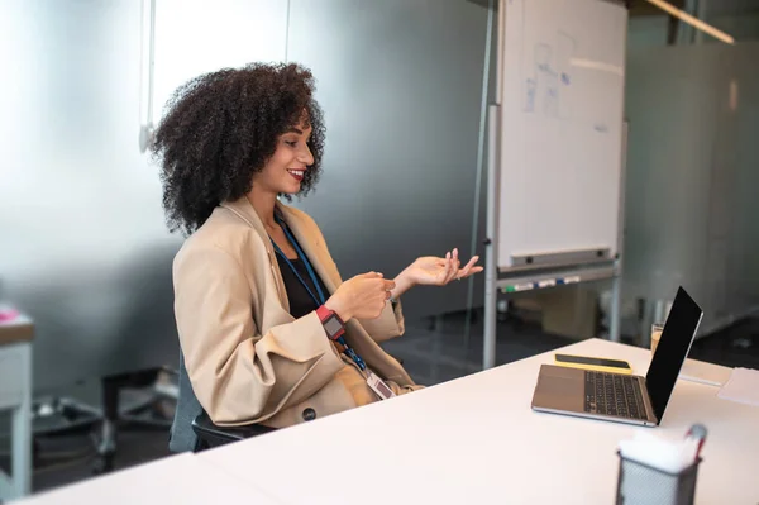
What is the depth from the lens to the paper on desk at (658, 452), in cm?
94.2
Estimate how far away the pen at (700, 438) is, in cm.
94.2
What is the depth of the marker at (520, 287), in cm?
343.0
